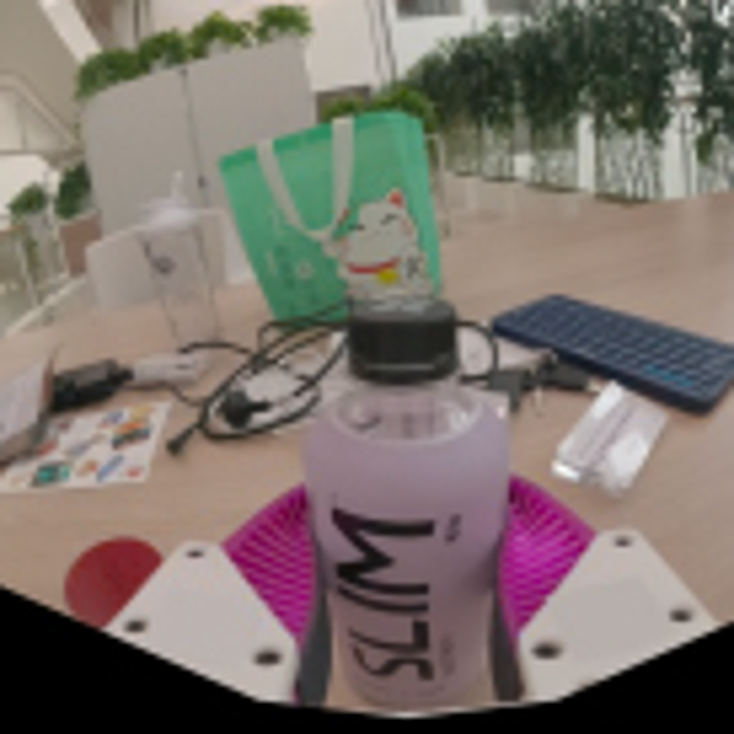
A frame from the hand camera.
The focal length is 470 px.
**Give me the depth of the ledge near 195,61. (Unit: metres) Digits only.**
2.326

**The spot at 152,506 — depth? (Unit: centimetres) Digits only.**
34.3

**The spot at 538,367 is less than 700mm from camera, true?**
yes

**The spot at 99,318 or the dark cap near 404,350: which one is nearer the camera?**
dark cap near 404,350

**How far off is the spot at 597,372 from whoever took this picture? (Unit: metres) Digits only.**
0.396

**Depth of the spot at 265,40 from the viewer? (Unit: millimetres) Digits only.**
2391

